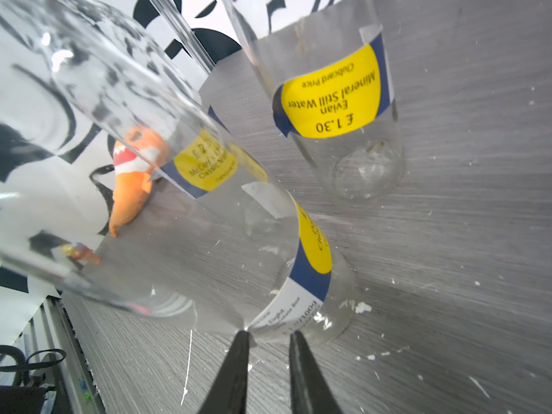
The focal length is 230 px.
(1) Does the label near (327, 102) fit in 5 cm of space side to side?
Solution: yes
